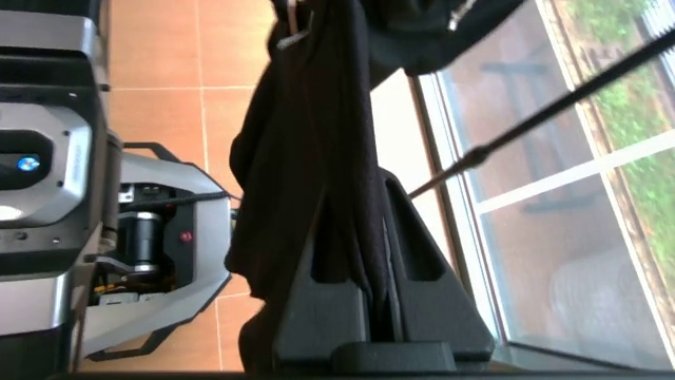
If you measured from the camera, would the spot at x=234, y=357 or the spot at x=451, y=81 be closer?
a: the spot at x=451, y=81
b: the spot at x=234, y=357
b

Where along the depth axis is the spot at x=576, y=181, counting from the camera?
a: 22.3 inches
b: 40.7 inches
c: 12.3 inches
b

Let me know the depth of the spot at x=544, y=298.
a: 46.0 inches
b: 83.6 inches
a

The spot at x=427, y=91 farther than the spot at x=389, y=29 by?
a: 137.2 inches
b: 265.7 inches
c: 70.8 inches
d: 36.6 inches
d

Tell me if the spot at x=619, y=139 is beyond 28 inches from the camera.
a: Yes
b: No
a

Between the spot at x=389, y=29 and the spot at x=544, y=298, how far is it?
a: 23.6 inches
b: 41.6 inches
b

